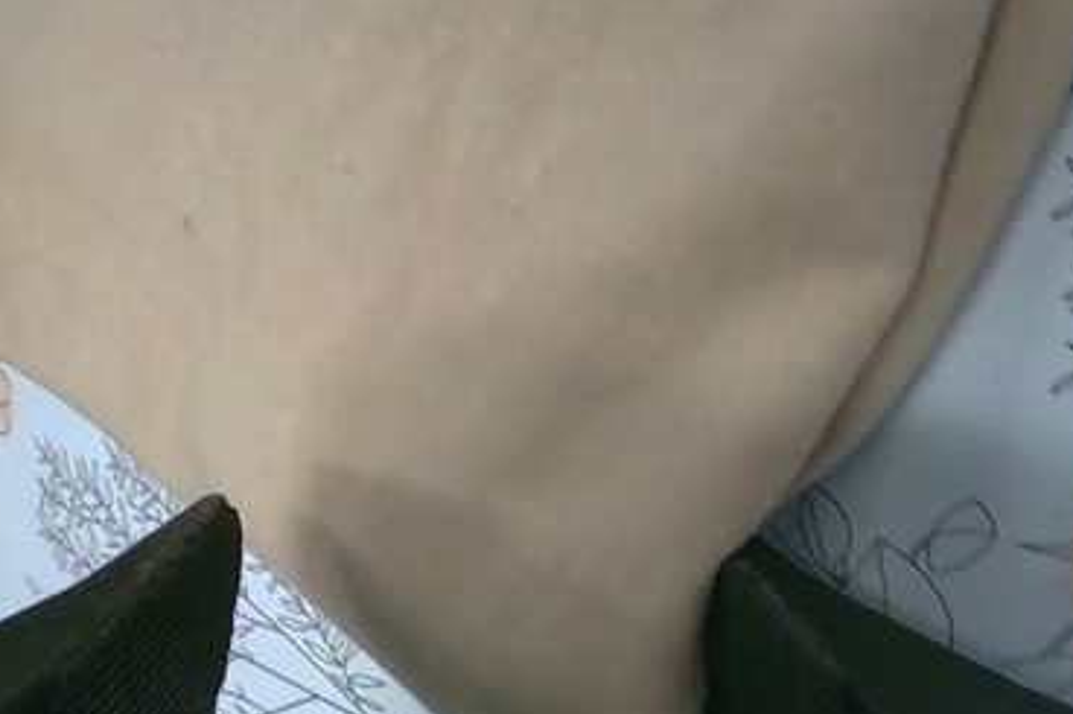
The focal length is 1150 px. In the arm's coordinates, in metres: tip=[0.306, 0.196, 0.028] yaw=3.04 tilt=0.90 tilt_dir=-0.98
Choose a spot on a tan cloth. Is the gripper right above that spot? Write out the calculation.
Tan cloth: pixel (409, 77)
Where the gripper would land: (457, 520)
Error right in the picture ≈ -0.019 m
Error up in the picture ≈ 0.057 m
Picture right, in the arm's axes = (cos(yaw), sin(yaw)) = (cos(3.04), sin(3.04)) = (-0.995, 0.101)
Picture up, in the arm's axes = (-sin(yaw), cos(yaw)) = (-0.101, -0.995)
Move = error right × picture right + error up × picture up = -0.019 × (-0.995, 0.101) + 0.057 × (-0.101, -0.995) = (0.013, -0.059) m
New position = tip + move = (0.306, 0.196) + (0.013, -0.059) = (0.319, 0.137) m
Length of the move = √(0.013² + (-0.059)²) = 0.060 m
Lined up (within 0.02 m)? 0.060 ≥ 0.02, so no
